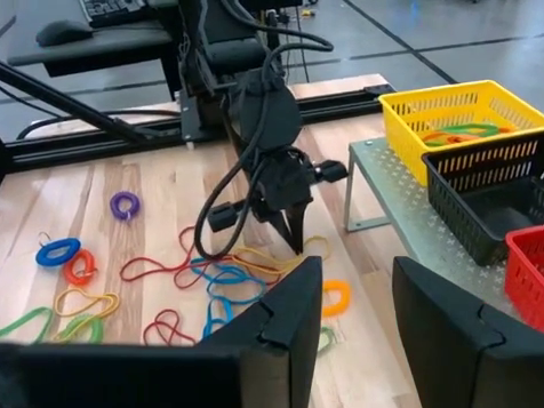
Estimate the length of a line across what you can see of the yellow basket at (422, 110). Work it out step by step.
Real size: about 15.4 cm
Edge pixels: (391, 146), (511, 93)
Apparent size = sqrt((511 - 391)^2 + (146 - 93)^2) = 131 px
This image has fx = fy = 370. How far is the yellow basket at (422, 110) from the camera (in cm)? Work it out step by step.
Distance = focal length * real size / apparent size = 370 * 15.4 / 131 = 43.5 cm
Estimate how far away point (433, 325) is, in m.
0.07
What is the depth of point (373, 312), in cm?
43.7
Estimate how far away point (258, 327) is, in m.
0.07
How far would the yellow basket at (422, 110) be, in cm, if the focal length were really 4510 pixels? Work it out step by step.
Distance = focal length * real size / apparent size = 4510 * 15.4 / 131 = 530.2 cm
